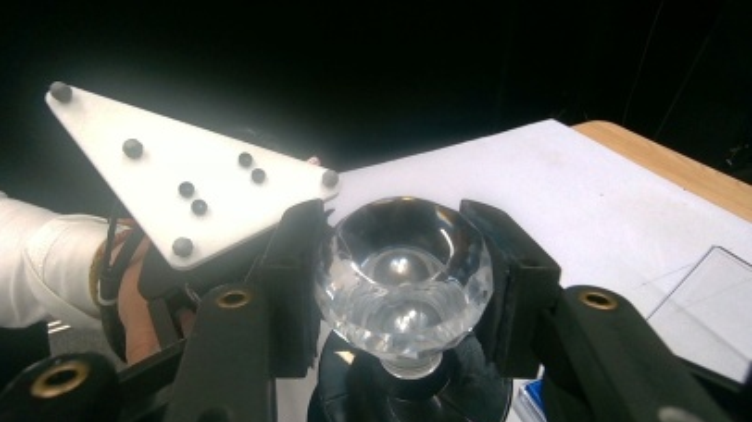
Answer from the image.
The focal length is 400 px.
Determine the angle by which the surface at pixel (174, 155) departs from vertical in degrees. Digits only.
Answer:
60
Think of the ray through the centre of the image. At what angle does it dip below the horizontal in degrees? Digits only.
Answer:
37
